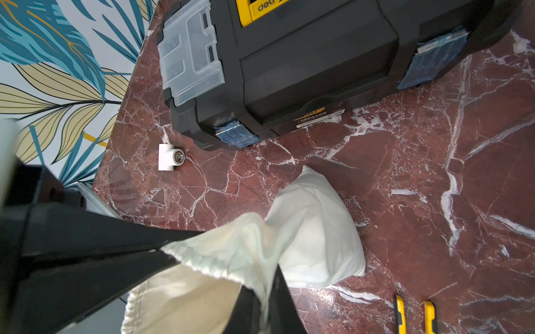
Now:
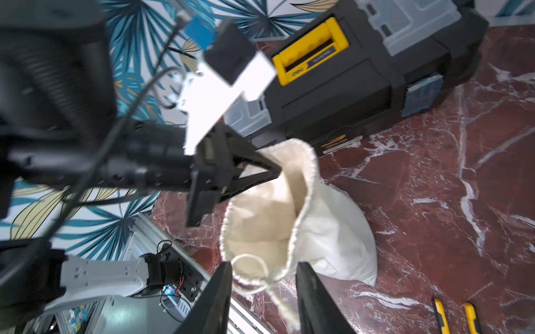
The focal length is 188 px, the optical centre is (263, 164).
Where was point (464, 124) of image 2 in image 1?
[463, 104]
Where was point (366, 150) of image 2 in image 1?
[346, 127]
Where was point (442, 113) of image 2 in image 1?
[441, 88]
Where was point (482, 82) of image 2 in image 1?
[495, 52]
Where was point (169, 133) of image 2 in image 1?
moved
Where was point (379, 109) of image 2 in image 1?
[373, 76]
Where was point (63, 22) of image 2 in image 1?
moved
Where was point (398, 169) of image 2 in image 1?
[380, 153]
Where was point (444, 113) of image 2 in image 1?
[443, 89]
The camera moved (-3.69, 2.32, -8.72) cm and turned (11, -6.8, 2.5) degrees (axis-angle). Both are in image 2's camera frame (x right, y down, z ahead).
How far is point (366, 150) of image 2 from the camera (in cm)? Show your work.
Same point in image 1: (346, 127)
Lens distortion: small
Corrected for the turn = (346, 127) rotated by (-11, 6.8, -2.5) degrees = (371, 158)
Parallax in y = 158 - 150 = 8 px, too small to triangulate
Estimated depth ≈ 41.8 cm
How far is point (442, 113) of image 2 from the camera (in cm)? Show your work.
Same point in image 1: (441, 88)
Lens distortion: small, but non-square pixels can throw off triangulation
Estimated depth ≈ 36.7 cm
